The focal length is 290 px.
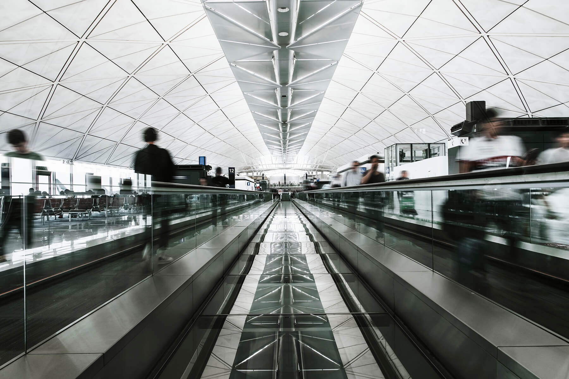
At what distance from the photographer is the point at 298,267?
5602 mm

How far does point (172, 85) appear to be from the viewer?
90.8ft

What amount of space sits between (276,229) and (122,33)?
1756 centimetres

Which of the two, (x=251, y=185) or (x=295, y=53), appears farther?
(x=251, y=185)

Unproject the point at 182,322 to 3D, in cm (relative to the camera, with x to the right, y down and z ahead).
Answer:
(-101, 132, 291)

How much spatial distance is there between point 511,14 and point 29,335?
929 inches

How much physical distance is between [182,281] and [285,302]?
57.2 inches

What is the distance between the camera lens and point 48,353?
174cm

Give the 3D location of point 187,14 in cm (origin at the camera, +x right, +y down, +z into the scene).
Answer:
(-617, -1122, 1873)

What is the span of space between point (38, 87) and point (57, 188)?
83.3 feet

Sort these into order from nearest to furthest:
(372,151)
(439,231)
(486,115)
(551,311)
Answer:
(551,311)
(439,231)
(486,115)
(372,151)

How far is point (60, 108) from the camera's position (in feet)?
78.7

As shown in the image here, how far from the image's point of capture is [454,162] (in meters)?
13.3

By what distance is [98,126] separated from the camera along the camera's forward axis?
1151 inches

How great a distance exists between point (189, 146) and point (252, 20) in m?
30.6

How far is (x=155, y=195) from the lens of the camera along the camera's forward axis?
343 centimetres

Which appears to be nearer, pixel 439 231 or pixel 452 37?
pixel 439 231

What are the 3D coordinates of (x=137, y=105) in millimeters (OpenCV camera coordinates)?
(-14388, -8158, 28609)

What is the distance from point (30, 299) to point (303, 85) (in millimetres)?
31092

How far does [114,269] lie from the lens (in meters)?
2.81

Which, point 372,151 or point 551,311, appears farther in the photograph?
point 372,151

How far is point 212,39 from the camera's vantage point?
2234 centimetres

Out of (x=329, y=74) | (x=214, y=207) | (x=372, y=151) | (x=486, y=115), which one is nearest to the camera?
(x=486, y=115)
